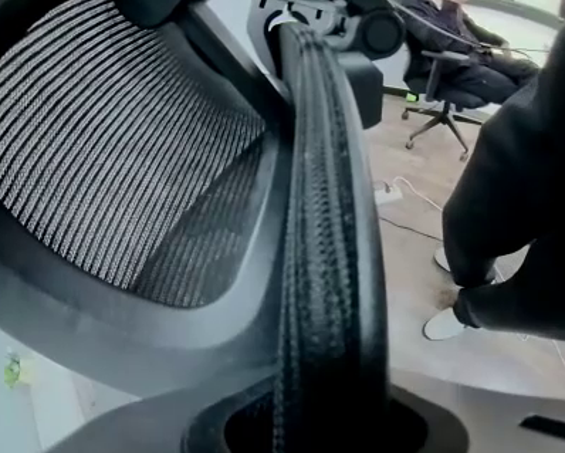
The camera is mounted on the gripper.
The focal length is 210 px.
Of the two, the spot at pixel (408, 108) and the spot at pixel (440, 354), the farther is the spot at pixel (408, 108).
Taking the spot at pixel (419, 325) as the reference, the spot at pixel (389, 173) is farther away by 0.539 m.
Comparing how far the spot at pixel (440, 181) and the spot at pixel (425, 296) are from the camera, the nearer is the spot at pixel (425, 296).
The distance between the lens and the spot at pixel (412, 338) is 0.794 m.
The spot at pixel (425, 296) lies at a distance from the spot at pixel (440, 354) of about 0.300 m.
